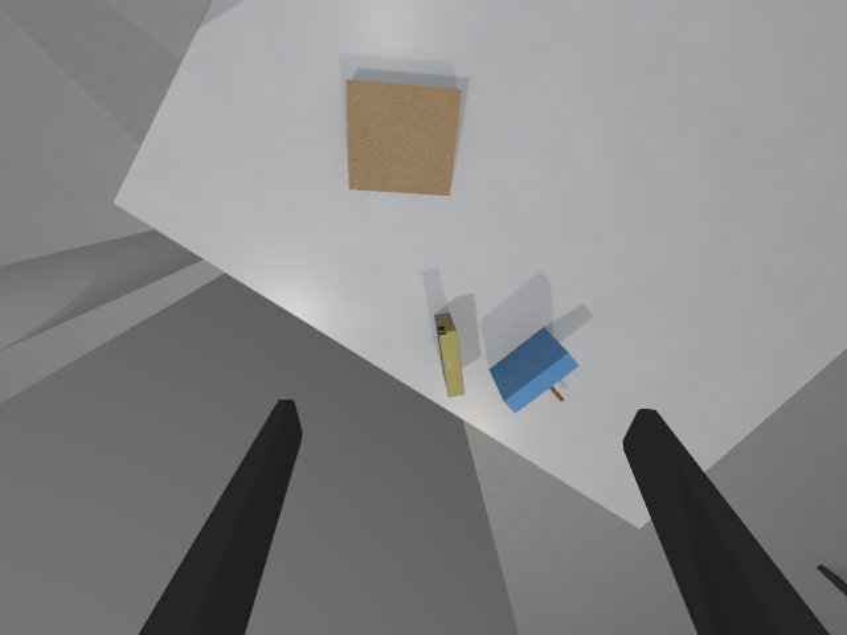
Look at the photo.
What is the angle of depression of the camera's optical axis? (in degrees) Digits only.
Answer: 70
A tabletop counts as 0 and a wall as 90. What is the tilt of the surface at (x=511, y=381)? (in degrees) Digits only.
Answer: 90
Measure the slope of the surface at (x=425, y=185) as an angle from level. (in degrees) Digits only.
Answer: 14
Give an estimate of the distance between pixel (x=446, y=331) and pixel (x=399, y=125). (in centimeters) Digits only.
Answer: 20.6
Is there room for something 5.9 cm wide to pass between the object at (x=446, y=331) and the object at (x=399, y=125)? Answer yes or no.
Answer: Yes.
